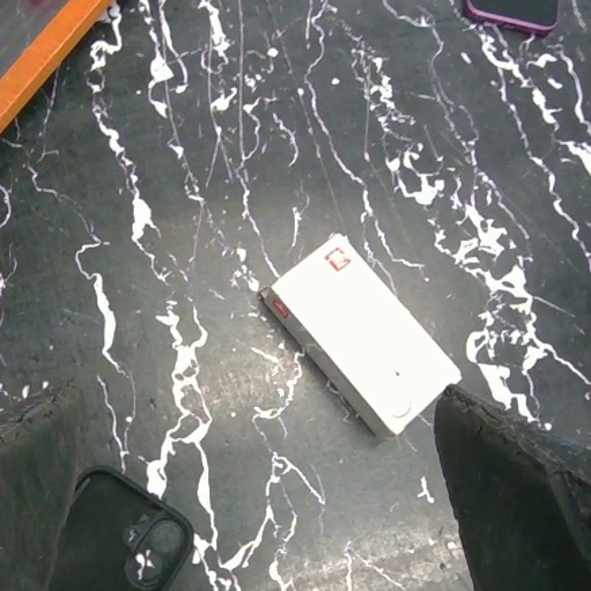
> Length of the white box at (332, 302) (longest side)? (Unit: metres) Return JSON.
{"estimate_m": 0.108}
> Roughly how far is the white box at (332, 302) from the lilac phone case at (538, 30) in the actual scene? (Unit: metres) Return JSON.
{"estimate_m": 0.283}
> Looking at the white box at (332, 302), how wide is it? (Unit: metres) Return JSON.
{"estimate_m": 0.059}
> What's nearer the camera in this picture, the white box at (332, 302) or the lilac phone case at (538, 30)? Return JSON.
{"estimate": "white box"}
